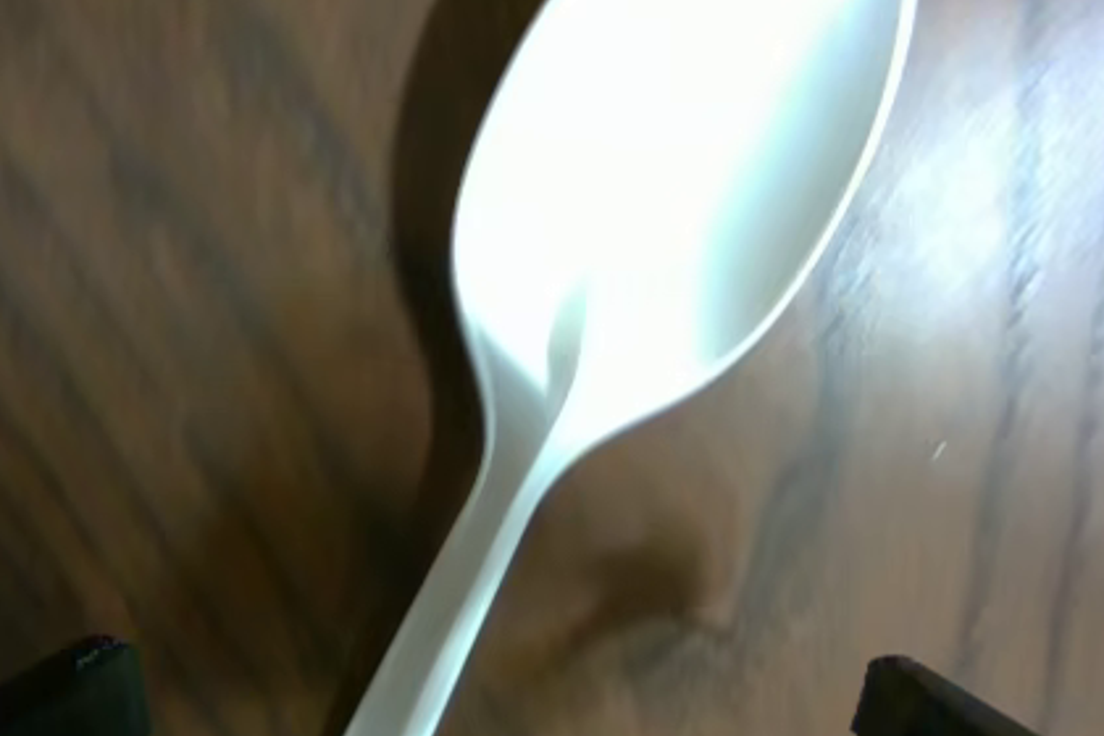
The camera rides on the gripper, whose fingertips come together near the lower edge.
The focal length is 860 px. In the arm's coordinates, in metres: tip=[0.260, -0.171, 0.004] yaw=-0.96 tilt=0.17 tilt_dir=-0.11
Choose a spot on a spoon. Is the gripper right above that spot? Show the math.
Spoon: pixel (687, 116)
Where the gripper would land: (480, 641)
Error right in the image ≈ 0.021 m
Error up in the image ≈ 0.063 m
Image right, in the arm's axes = (cos(yaw), sin(yaw)) = (cos(-0.96), sin(-0.96)) = (0.574, -0.819)
Image up, in the arm's axes = (-sin(yaw), cos(yaw)) = (0.819, 0.574)
Move = error right × image right + error up × image up = 0.021 × (0.574, -0.819) + 0.063 × (0.819, 0.574) = (0.064, 0.019) m
New position = tip + move = (0.260, -0.171) + (0.064, 0.019) = (0.324, -0.152) m
Distance to move = √(0.064² + 0.019²) = 0.067 m
Lined up (within 0.02 m)? 0.067 ≥ 0.02, so no
